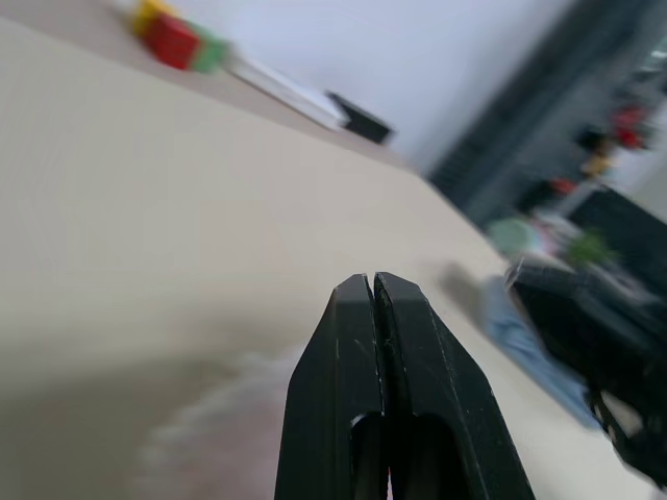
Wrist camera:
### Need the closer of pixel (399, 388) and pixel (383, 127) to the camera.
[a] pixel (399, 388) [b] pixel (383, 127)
[a]

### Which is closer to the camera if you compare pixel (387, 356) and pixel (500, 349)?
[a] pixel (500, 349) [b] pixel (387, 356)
[b]

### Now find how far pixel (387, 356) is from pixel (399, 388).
0.9 centimeters

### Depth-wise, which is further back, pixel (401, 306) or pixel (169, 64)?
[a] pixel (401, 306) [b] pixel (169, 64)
[b]

